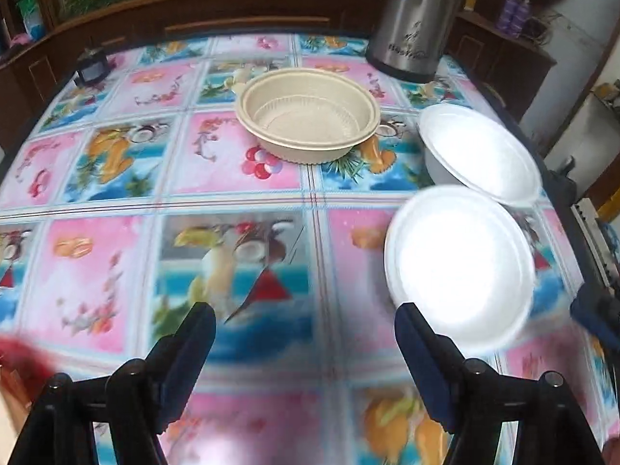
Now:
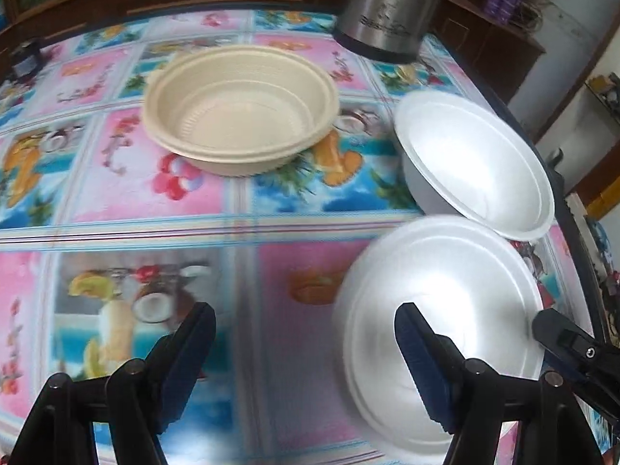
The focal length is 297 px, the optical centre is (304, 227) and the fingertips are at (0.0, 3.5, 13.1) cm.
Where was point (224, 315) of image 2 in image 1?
[305, 256]
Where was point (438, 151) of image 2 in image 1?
[452, 150]
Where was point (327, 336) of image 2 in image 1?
[379, 271]
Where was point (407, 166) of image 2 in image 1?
[429, 159]
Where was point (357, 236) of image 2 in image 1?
[395, 206]
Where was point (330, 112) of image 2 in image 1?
[373, 121]
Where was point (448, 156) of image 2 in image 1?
[460, 154]
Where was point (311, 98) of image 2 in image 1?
[358, 110]
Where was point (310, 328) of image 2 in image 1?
[367, 265]
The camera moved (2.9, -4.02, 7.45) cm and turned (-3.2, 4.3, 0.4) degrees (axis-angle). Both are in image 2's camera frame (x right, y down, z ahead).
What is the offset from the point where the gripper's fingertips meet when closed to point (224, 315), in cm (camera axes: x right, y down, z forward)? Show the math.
In image 1: (305, 256)
Lens distortion: small
Without the rotation = (305, 256) rotated by (3.2, -4.3, -0.4) degrees = (283, 239)
Disparity in y = 239 - 315 = -76 px
Pixels from centre = 239 - 227 = 12 px
Depth = (focal length × move down - pixels from centre × move ahead) / disparity = (297 × (-4.02) - 12 × 7.45) / (-76) = (-1193.94 - 89.4) / (-76) = -1283.34 / (-76) = 16.9 cm
Right of the camera ≈ -4.8 cm
Down from the camera ≈ 5.3 cm
Offset = (right, down, depth) - fingertips = (-4.8, 5.3, 16.9) - (0.0, 3.5, 13.1) = (-4.8, 1.8, 3.8) cm
Is that point where the fingertips would close? no
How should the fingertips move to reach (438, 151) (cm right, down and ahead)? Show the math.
In image 1: (452, 150)
Lens distortion: too large to triangulate
Estimated depth ≈ 23.8 cm
Right of the camera ≈ 11.8 cm
Down from the camera ≈ -6.7 cm
Offset = (right, down, depth) - fingertips = (11.8, -6.7, 23.8) - (0.0, 3.5, 13.1) = (11.8, -10.2, 10.7) cm
Is that point where the fingertips would close? no
